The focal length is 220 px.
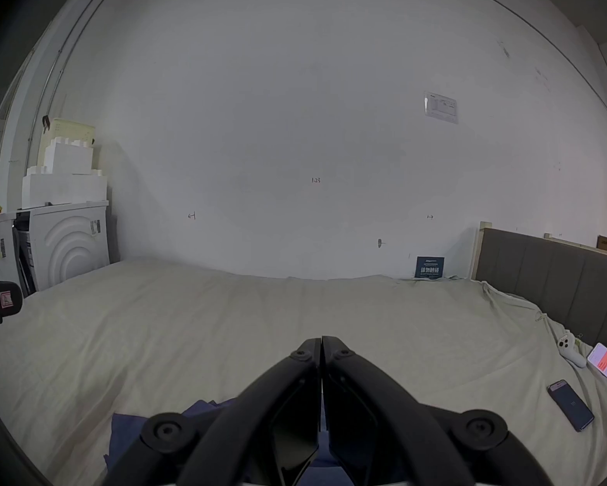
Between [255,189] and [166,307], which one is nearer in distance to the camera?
[166,307]

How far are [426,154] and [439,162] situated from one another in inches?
3.46

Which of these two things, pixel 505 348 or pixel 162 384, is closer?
pixel 162 384

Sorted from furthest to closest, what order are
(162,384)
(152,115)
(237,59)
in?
(152,115) → (237,59) → (162,384)

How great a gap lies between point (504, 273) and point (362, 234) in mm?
723

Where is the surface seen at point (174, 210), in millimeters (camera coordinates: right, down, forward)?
(-698, -175, 1061)

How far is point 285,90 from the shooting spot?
937 millimetres

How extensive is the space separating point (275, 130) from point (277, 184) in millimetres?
265

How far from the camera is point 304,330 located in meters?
0.565

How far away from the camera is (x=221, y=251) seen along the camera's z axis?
3.557 ft

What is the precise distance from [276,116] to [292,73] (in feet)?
0.874

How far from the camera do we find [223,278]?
3.067ft

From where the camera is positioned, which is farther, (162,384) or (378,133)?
(378,133)

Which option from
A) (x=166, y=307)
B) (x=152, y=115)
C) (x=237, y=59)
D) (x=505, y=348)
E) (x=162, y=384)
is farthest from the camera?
(x=152, y=115)

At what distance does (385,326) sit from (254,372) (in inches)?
15.01

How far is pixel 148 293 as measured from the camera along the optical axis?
2.207ft

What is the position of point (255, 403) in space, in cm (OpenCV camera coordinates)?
(-1.6, 5.0, 5.6)

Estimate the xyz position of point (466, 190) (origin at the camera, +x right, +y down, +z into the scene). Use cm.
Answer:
(89.8, -29.6, 97.4)

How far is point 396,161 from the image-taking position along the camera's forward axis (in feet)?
3.202

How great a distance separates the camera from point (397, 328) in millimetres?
559

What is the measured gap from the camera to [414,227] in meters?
1.025

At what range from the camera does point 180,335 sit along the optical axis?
1.559ft

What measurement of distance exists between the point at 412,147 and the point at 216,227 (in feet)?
3.524
